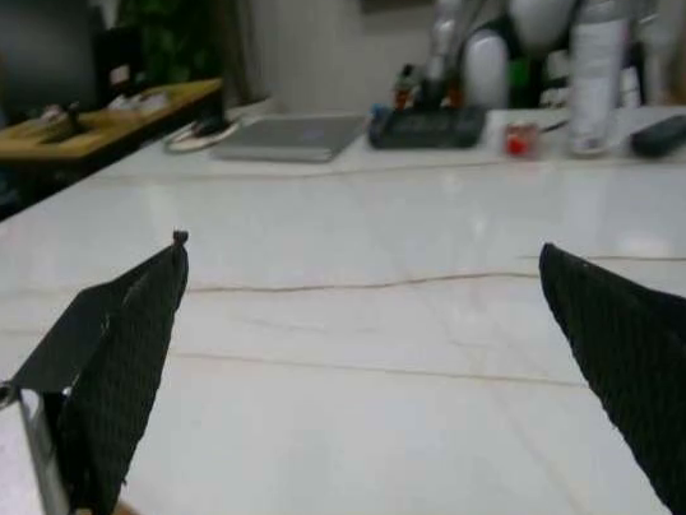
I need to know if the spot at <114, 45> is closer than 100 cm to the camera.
no
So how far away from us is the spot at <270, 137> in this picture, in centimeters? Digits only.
85.8
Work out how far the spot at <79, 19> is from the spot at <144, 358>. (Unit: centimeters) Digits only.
158.5
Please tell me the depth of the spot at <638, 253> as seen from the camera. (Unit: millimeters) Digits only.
417
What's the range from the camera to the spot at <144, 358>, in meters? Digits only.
0.090
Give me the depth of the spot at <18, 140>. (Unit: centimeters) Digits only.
164.0
